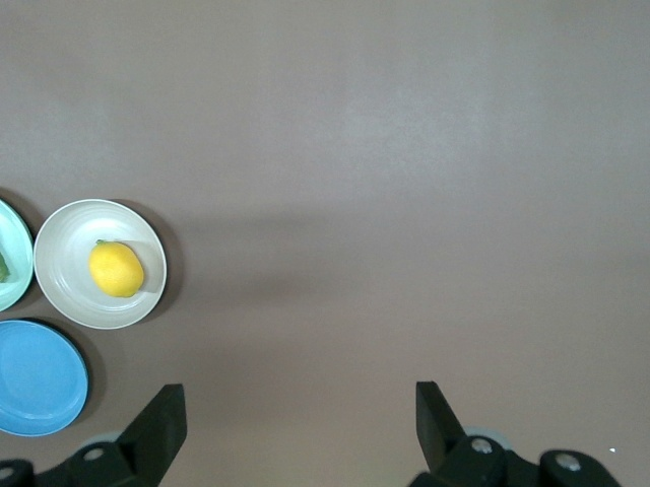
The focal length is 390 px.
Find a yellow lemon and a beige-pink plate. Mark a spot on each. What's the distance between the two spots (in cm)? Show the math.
Yellow lemon: at (117, 269), depth ≈ 54.0 cm
Beige-pink plate: at (66, 292), depth ≈ 59.1 cm
Offset in the image plane ≈ 11.3 cm
Depth offset = 59.1 - 54.0 = 5.1 cm
Distance = √(offset in the image plane² + depth offset²) = √(11.3² + 5.1²) = 12.4 cm
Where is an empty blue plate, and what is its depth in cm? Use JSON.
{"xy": [40, 377], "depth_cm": 62.7}
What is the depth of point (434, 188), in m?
0.566
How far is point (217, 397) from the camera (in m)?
0.634
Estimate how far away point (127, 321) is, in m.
0.596
